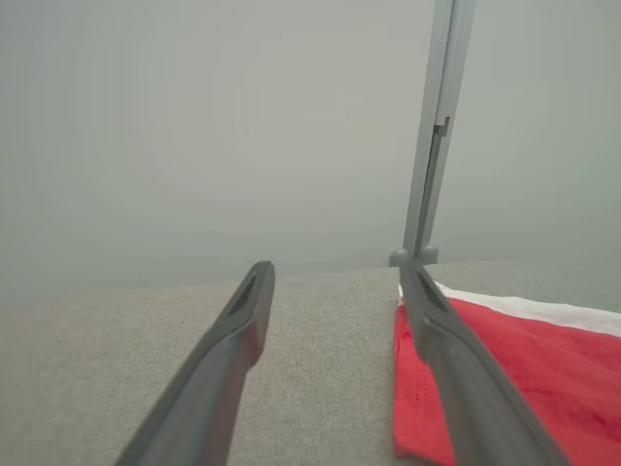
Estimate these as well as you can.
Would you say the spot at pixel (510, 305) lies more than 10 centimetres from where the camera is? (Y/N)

Y

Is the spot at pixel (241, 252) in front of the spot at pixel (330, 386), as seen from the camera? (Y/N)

N

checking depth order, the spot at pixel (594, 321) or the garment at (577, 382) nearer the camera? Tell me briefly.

The garment at (577, 382) sits closer.

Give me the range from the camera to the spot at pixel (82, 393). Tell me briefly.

Its depth is about 21.2 centimetres.

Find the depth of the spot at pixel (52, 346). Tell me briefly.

Looks like 25.8 centimetres.

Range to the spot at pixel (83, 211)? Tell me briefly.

Maybe 56.1 centimetres.

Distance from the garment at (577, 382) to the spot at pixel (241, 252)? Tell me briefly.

54.2 centimetres

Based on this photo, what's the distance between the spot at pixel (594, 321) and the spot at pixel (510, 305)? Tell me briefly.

It's about 6.0 centimetres.

